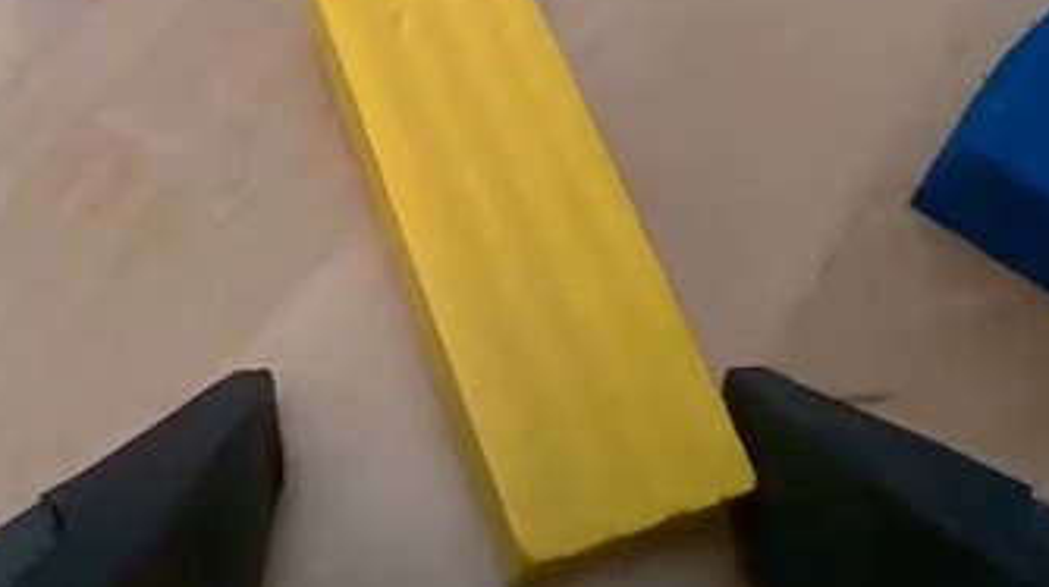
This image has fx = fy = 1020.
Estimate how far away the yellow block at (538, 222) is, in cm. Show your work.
Real span ~ 2.4 cm
Edges: (407, 272), (622, 192)
Span in the image = sqrt((622 - 407)**2 + (272 - 192)**2) = 229 px
Distance from the camera = focal length * real span / span in the image = 1020 * 2.4 / 229 = 10.7 cm
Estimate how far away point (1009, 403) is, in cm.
10.8
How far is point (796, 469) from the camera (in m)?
0.088
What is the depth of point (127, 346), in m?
0.111
